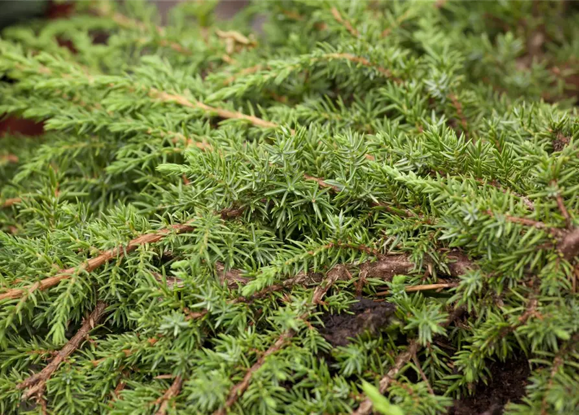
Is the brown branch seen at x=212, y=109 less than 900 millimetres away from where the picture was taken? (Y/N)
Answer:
Y
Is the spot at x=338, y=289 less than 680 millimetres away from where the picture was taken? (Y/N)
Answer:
Y
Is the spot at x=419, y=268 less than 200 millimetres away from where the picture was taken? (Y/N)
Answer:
N
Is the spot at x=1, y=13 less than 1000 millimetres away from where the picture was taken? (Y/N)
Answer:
Y
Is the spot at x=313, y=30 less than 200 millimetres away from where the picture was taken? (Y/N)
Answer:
N
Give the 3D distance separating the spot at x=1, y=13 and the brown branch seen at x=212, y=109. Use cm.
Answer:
26.5 centimetres
